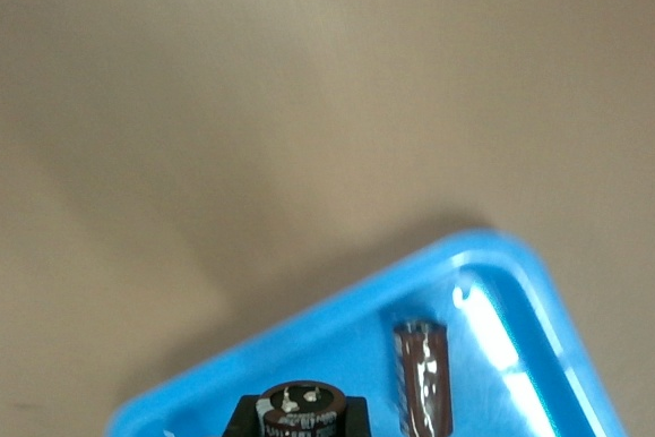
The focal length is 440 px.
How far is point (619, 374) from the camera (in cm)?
24.3
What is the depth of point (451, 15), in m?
0.221
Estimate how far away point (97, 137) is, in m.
0.247
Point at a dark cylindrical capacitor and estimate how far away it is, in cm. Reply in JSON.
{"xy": [420, 339], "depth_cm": 21.8}
